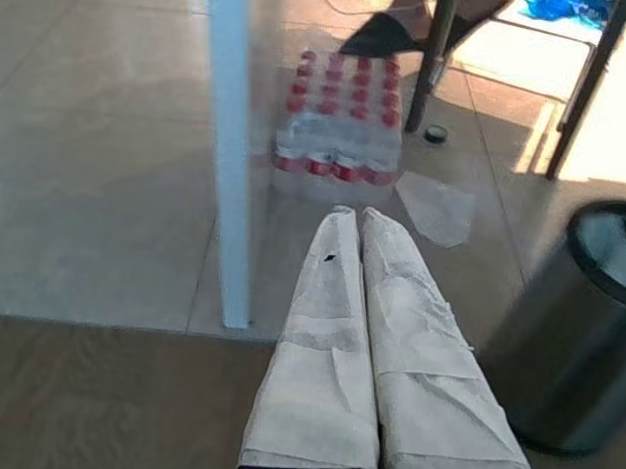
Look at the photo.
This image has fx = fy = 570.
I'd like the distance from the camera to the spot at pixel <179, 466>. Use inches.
30.6 in
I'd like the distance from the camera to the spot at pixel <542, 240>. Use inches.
46.4 in
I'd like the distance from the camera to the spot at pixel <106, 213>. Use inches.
44.4 in
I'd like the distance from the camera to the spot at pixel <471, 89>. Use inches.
62.9 in
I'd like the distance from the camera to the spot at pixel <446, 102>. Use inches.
60.3 in
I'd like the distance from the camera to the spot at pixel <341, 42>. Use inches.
69.2 in
